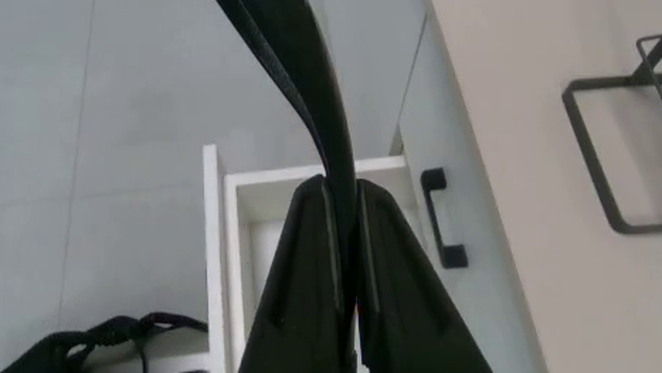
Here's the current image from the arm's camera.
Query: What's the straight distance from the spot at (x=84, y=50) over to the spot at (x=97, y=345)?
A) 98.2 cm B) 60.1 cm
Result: A
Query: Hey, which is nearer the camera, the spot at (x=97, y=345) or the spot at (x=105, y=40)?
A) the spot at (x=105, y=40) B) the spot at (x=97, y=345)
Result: B
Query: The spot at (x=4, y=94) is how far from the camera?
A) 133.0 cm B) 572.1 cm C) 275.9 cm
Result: A
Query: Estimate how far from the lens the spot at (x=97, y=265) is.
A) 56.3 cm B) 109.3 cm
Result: B
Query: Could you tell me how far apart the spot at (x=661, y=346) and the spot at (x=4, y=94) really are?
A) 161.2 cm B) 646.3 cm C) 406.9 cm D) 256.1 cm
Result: A
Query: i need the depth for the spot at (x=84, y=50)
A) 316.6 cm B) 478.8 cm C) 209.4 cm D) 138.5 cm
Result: D
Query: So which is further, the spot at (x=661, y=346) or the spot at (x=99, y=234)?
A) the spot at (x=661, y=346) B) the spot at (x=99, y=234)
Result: B
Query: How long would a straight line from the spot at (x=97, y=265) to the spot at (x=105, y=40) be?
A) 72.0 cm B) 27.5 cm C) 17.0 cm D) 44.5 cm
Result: A
